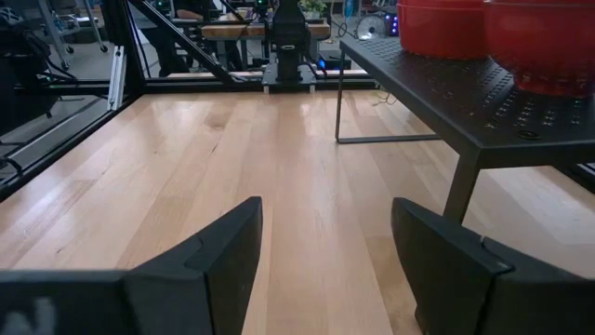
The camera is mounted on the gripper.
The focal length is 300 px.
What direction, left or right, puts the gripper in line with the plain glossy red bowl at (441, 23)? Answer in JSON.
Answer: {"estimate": "right"}
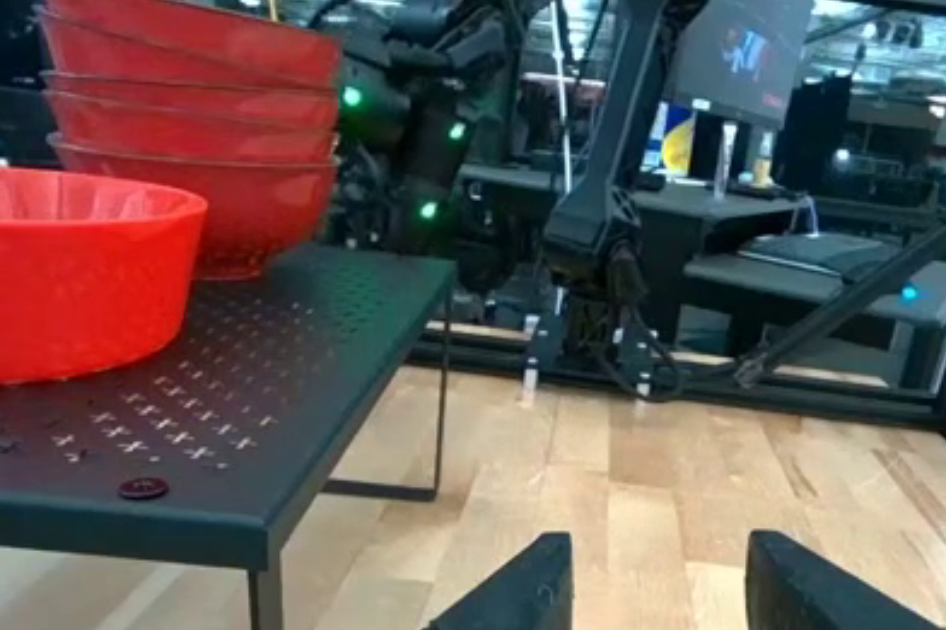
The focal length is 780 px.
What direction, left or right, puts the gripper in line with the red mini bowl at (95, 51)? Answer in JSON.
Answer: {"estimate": "left"}
